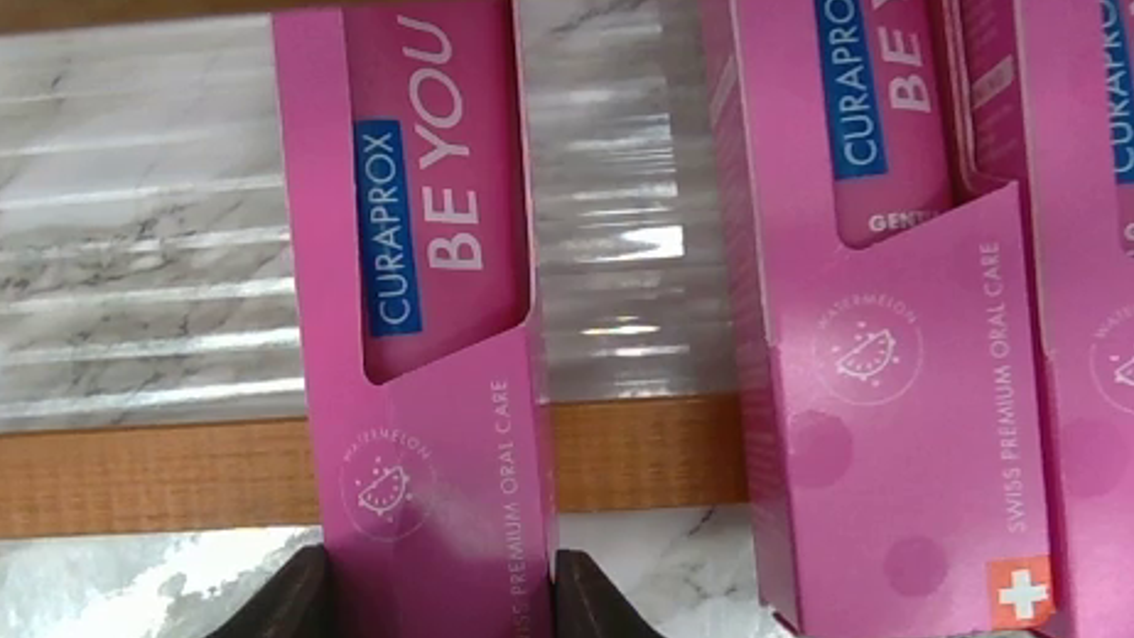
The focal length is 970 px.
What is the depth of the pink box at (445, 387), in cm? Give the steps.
Real size ~ 3.2 cm
Opposite edges: (310, 399), (542, 379)
Size in pixels = sqrt((542 - 310)**2 + (399 - 379)**2) = 233 px
Depth = focal length * real size / size in pixels = 970 * 3.2 / 233 = 13.3 cm
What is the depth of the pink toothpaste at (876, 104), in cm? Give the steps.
Real size ~ 1.7 cm
Opposite edges: (825, 110), (940, 97)
Size in pixels = sqrt((940 - 825)**2 + (110 - 97)**2) = 116 px
Depth = focal length * real size / size in pixels = 970 * 1.7 / 116 = 14.2 cm
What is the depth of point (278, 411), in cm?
19.8
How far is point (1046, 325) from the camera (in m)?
0.134
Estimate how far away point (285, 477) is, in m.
0.175
